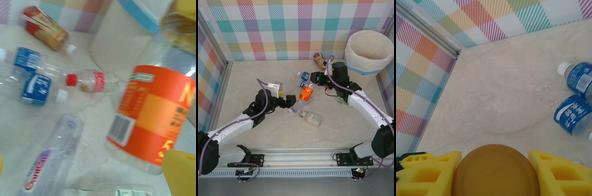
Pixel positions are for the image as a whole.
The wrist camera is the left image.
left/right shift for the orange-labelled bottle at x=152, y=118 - 6 centimeters to the right
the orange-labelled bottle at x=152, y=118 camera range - 13 centimeters
